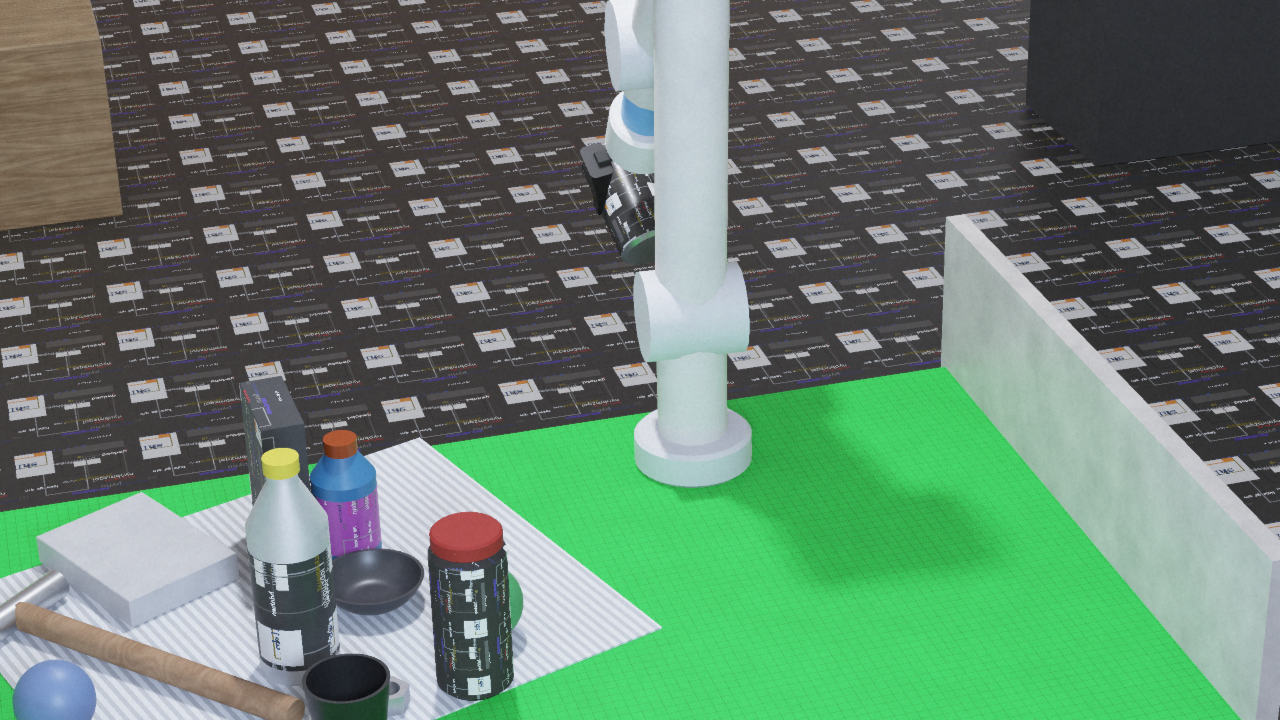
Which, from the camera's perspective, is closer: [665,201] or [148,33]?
[665,201]

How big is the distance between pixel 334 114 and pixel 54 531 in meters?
2.905

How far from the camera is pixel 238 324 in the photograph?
14.175 feet

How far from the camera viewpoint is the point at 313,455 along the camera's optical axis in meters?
3.915

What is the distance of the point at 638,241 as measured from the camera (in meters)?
2.630

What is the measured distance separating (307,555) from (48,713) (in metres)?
0.240

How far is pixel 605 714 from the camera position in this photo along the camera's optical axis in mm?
2102

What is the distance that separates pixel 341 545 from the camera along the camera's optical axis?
2.293m

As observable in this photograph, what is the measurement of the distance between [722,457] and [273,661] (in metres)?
0.498

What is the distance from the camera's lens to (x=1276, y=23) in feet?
15.712

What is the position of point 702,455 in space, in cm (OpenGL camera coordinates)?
(5.9, -9.0, -241.0)

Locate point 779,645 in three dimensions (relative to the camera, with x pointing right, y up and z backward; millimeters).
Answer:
(119, -244, -2186)

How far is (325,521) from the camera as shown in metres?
2.106

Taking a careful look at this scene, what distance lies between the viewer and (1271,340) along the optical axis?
417.9 cm

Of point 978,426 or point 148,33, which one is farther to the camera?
point 148,33

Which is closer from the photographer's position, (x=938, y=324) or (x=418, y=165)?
(x=938, y=324)

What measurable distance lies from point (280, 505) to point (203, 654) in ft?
0.628

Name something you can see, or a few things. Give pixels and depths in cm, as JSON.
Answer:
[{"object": "jar", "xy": [470, 606], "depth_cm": 207.0}, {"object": "bottle", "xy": [347, 494], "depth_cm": 226.9}]
